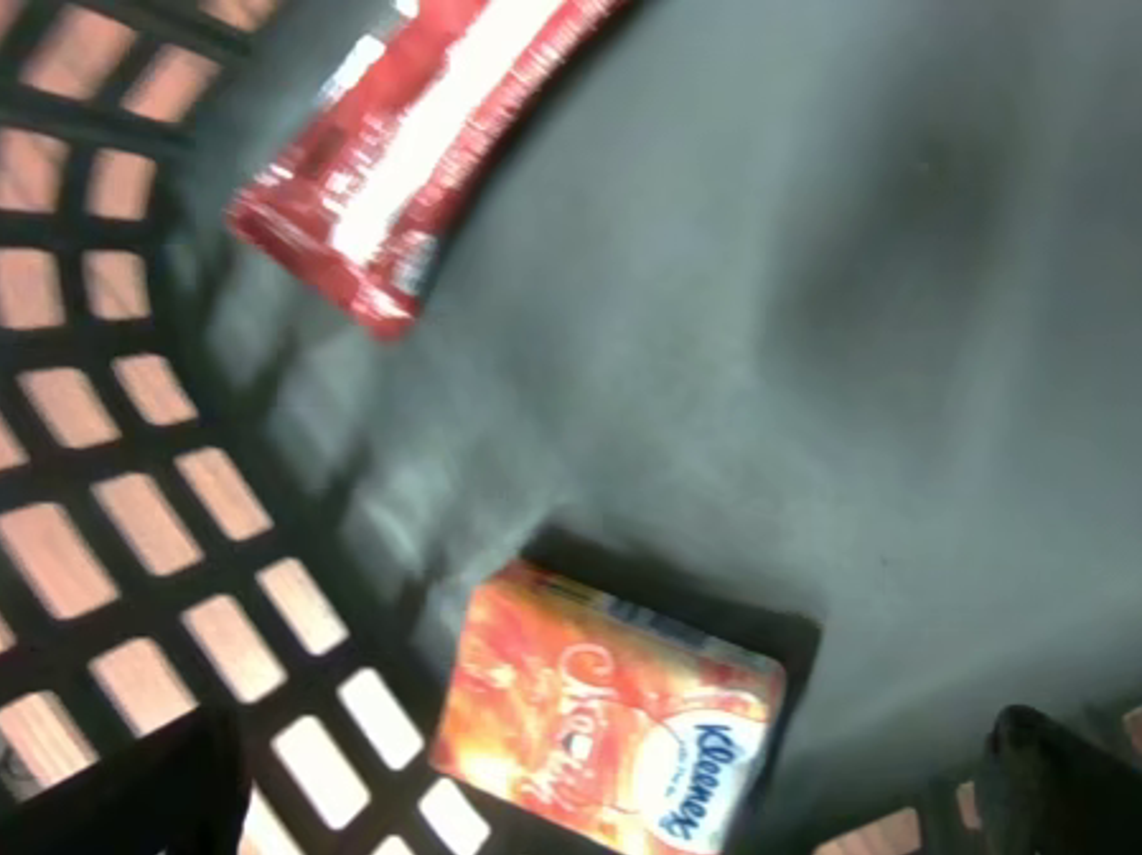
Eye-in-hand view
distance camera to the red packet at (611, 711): 183 millimeters
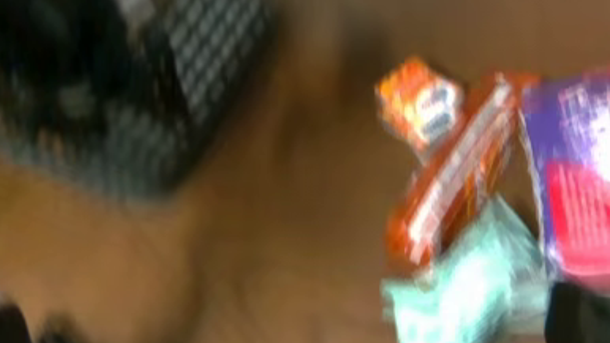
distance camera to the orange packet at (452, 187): 400 millimeters
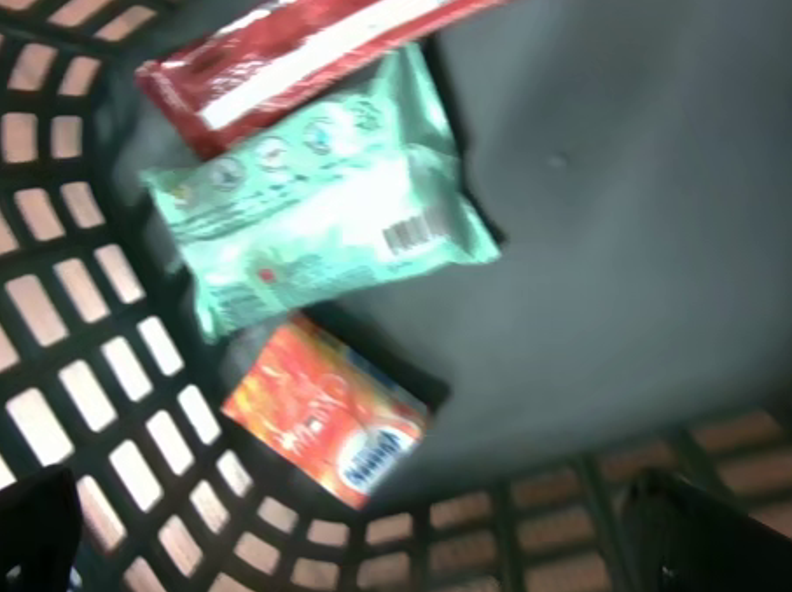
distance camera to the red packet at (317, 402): 231 millimeters
